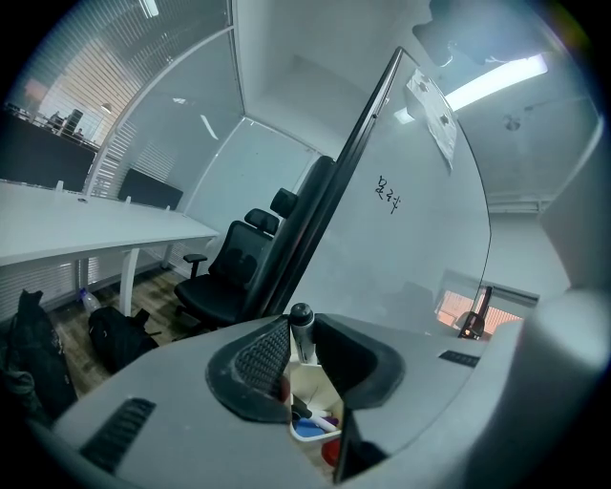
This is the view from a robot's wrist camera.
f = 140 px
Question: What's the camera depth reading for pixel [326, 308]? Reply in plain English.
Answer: About 155 millimeters.

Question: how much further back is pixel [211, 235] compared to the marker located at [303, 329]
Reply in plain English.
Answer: Approximately 1276 millimeters.

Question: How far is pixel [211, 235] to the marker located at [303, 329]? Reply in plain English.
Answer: Estimated: 1605 millimeters.

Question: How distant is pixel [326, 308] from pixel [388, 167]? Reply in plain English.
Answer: I get 188 millimeters.

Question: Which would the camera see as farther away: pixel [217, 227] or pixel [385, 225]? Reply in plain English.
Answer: pixel [217, 227]

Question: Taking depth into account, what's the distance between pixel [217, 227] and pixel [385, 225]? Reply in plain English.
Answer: They're about 1837 millimeters apart.

